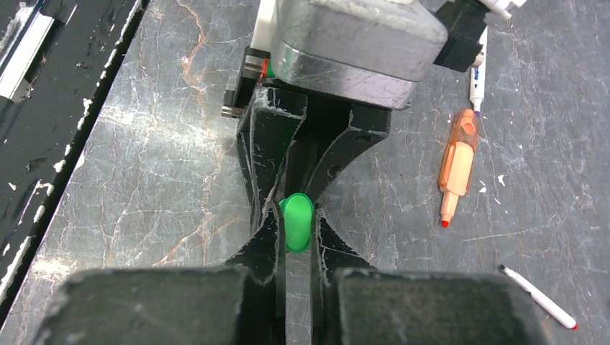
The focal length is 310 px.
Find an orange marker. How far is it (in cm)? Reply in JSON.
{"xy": [456, 169], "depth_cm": 26.6}
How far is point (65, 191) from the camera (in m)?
0.211
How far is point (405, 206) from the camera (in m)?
0.261
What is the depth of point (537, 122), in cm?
31.1
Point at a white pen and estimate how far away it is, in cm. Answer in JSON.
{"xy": [566, 320], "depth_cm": 26.2}
